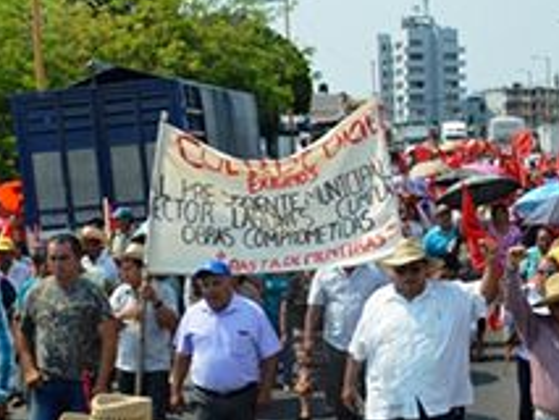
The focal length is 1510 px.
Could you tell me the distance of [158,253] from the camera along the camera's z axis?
828cm

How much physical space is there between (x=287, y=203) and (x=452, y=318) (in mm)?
1598

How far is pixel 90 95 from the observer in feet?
55.4

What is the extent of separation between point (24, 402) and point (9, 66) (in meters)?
18.4

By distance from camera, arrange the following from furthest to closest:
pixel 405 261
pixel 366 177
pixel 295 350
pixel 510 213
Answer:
pixel 510 213
pixel 295 350
pixel 366 177
pixel 405 261

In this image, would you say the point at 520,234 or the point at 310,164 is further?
the point at 520,234

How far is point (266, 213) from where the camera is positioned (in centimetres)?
856

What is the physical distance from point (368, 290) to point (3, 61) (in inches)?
830

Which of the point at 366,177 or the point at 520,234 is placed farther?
the point at 520,234

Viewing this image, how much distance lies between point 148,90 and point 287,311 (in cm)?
541

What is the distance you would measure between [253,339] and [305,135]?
155 ft

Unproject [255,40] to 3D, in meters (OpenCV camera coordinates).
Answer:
(-0.76, -5.69, 51.60)

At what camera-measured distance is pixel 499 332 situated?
16727 mm

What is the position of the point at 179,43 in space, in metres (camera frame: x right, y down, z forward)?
(-2.80, -4.73, 43.83)

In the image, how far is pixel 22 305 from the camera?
8519 mm

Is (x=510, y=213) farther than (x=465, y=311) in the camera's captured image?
Yes

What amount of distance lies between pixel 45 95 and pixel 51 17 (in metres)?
19.5

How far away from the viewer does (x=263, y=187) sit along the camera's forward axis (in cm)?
859

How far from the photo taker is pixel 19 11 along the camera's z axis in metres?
33.7

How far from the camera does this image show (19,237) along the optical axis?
669 inches

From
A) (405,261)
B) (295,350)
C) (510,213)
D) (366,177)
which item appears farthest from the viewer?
(510,213)

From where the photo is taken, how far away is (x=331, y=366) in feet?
35.9

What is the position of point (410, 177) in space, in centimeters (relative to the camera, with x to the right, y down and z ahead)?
(224, -56, 2575)
